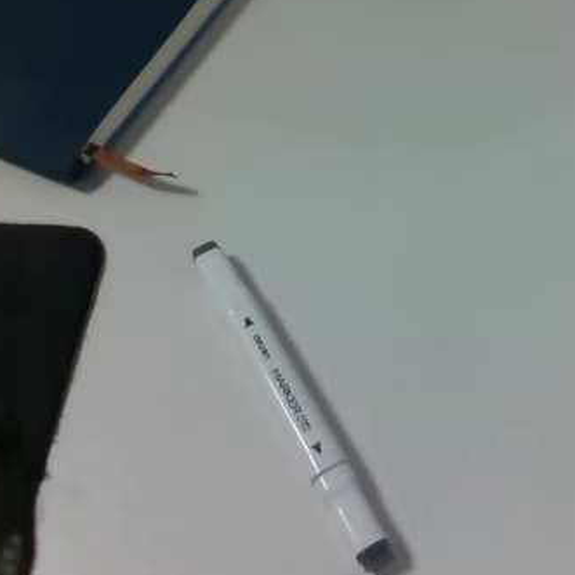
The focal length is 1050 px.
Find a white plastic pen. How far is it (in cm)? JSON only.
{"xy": [336, 485], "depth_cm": 38.6}
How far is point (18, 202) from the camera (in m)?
0.485
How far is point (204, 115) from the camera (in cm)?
50.8
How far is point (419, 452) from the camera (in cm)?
40.7
